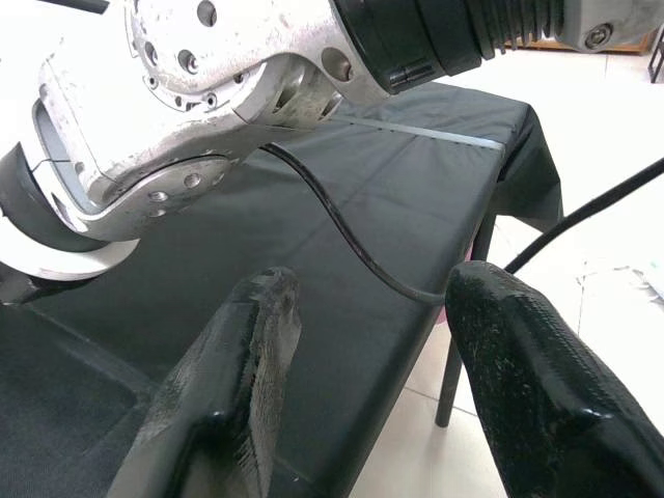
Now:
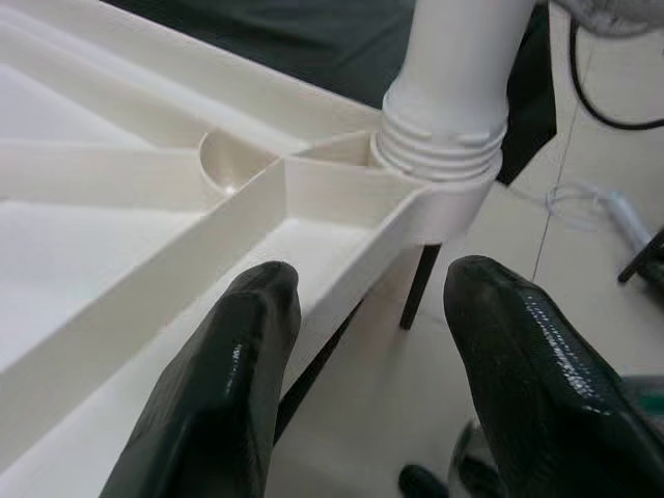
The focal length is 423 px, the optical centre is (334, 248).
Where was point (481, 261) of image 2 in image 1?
on the gripper
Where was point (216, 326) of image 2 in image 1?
on the gripper
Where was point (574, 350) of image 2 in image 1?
on the gripper
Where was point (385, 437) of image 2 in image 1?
out of view
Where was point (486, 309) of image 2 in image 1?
on the gripper
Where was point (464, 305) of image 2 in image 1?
on the gripper
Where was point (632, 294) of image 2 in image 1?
out of view
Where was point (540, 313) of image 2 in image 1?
on the gripper
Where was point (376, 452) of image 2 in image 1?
out of view
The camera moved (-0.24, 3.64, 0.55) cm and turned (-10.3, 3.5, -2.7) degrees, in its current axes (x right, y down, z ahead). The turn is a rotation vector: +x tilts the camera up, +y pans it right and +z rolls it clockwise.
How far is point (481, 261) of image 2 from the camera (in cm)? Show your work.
In image 1: it moves with the camera, so can't triangulate
Depth ≈ 9.1 cm
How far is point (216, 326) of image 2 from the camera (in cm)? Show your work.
In image 1: it moves with the camera, so can't triangulate
Depth ≈ 6.9 cm
